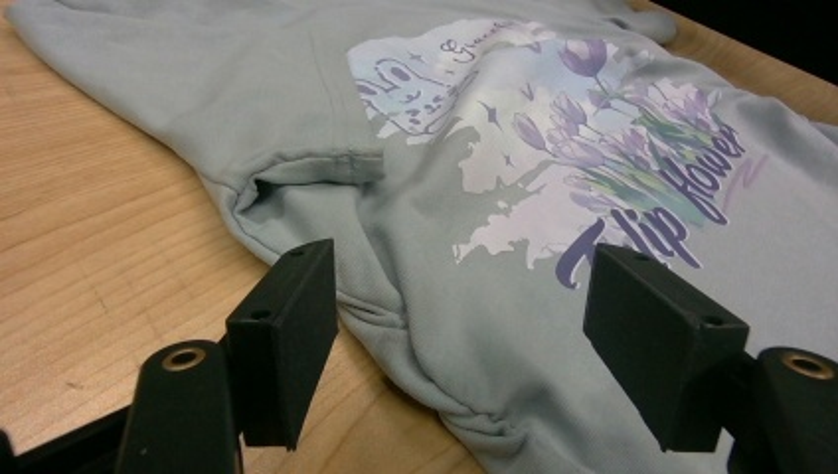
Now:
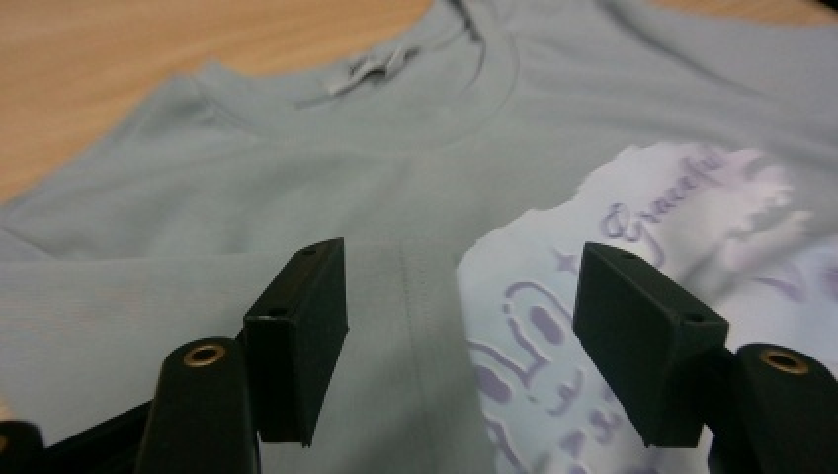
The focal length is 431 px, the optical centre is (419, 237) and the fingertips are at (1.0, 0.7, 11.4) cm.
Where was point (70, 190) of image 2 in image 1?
out of view
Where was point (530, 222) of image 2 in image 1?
[395, 40]
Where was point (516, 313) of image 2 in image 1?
[383, 70]
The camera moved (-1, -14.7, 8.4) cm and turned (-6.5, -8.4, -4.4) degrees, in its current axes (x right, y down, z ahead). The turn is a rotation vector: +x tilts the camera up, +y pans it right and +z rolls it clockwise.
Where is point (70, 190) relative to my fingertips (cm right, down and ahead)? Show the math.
Same point in image 1: out of view, so can't triangulate
Depth by eye ≈ 14.7 cm
Right of the camera ≈ -12.1 cm
Down from the camera ≈ -1.6 cm
Offset = (right, down, depth) - fingertips = (-12.1, -1.6, 14.7) - (1.0, 0.7, 11.4) = (-13.1, -2.3, 3.3) cm
Between the fingers? no
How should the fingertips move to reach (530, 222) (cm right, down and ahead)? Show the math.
Same point in image 1: (395, 40)
Lens distortion: small
With the camera's turn undone = (395, 40) rotated by (6.5, 8.4, 4.4) degrees = (477, -23)
Parallax in y = -23 - 222 = -245 px
Pixels from centre = -23 - 237 = -260 px
Depth = (focal length * move down - pixels from centre * move ahead) / parallax = (431 * (-14.7) - (-260) * 8.4) / (-245) = (-6335.7 - (-2184)) / (-245) = -4151.7 / (-245) = 16.9 cm
Right of the camera = (x - centre x) * depth / focal length = (530 - 419) * 16.9 / 431 = 4.4 cm
Down from the camera = (y - centre y) * depth / focal length = (222 - 237) * 16.9 / 431 = -0.6 cm
Offset = (right, down, depth) - fingertips = (4.4, -0.6, 16.9) - (1.0, 0.7, 11.4) = (3.4, -1.3, 5.5) cm
Between the fingers? no
